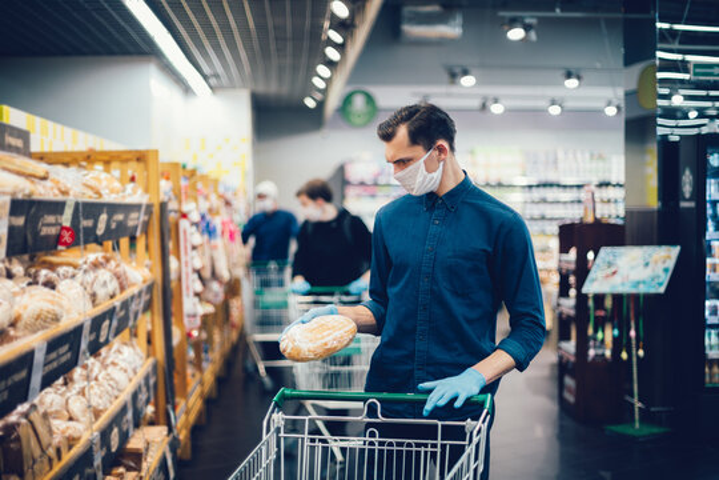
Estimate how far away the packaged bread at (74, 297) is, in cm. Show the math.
Opposite edges: (65, 279), (83, 314)
Physical size ~ 14.2 cm
Apparent size = sqrt((83 - 65)**2 + (314 - 279)**2) = 39 px
Focal length ~ 640 px
Depth = focal length * physical size / apparent size = 640 * 14.2 / 39 = 233.0 cm
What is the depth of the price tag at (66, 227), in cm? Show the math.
Opposite edges: (74, 200), (64, 248)
Physical size ~ 15.9 cm
Apparent size = sqrt((74 - 64)**2 + (248 - 200)**2) = 49 px
Depth = focal length * physical size / apparent size = 640 * 15.9 / 49 = 207.7 cm
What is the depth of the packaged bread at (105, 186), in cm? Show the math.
Opposite edges: (86, 172), (118, 196)
Physical size ~ 19.3 cm
Apparent size = sqrt((118 - 86)**2 + (196 - 172)**2) = 40 px
Depth = focal length * physical size / apparent size = 640 * 19.3 / 40 = 308.8 cm
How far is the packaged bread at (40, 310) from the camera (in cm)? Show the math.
Opposite edges: (14, 310), (68, 310)
Physical size ~ 16.6 cm
Apparent size = 68 - 14 = 54 px
Depth = focal length * physical size / apparent size = 640 * 16.6 / 54 = 196.7 cm
